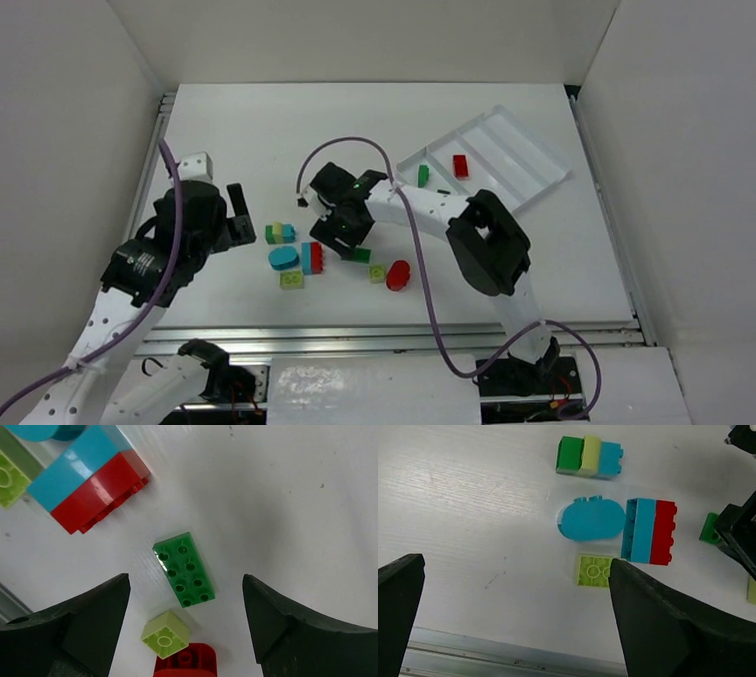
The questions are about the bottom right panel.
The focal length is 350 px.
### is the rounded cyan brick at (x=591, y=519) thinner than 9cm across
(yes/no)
yes

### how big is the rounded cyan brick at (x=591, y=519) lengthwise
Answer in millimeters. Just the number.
66

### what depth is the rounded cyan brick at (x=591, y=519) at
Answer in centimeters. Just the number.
33.2

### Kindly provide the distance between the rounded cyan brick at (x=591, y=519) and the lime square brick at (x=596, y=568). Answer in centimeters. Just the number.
5.1

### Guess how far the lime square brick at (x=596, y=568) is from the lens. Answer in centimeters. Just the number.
34.4

